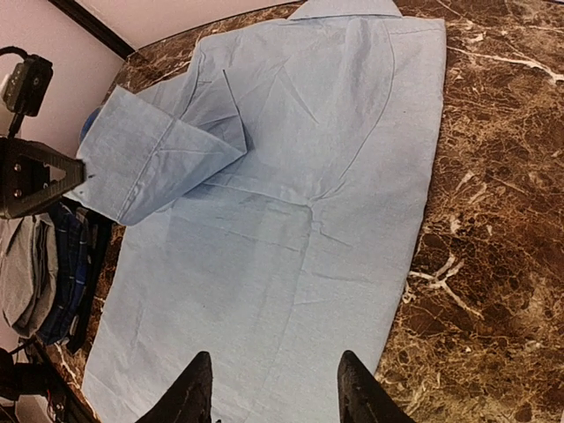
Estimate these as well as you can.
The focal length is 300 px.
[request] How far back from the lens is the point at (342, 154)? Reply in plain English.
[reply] About 27.5 cm from the camera.
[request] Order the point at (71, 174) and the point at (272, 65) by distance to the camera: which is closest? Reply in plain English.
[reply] The point at (71, 174) is closer.
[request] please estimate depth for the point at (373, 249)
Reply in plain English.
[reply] The depth is 23.7 cm.
